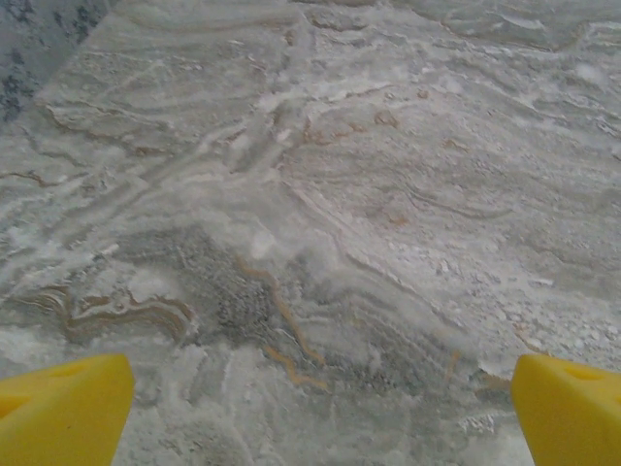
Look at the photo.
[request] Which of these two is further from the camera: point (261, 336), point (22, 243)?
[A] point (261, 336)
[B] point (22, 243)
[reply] B
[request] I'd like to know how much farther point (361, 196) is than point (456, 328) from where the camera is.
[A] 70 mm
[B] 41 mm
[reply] B
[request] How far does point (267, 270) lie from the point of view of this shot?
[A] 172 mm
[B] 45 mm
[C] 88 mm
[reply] A
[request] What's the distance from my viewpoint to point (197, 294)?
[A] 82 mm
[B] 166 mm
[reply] B
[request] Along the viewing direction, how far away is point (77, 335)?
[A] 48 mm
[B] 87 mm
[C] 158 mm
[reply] C
